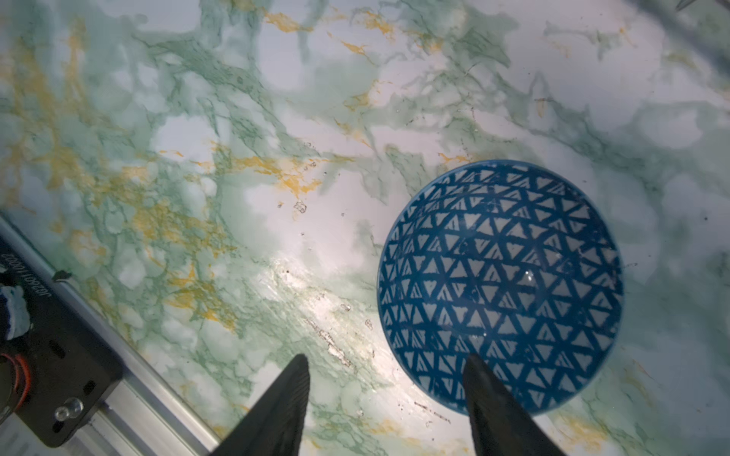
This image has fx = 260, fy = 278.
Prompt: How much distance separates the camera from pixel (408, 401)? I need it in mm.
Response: It's 181 mm away.

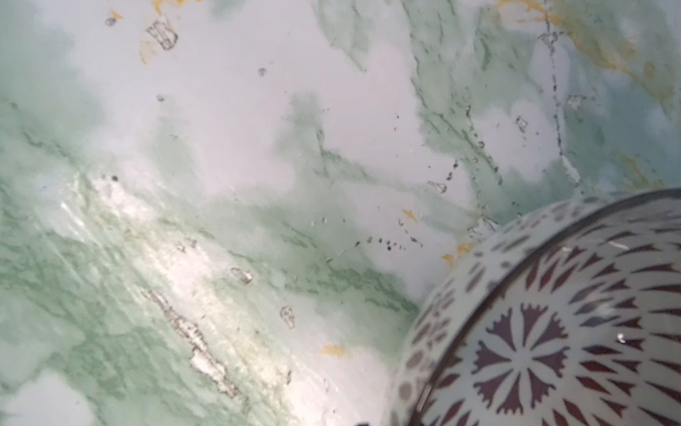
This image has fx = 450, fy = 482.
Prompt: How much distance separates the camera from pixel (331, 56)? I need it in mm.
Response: It's 144 mm away.

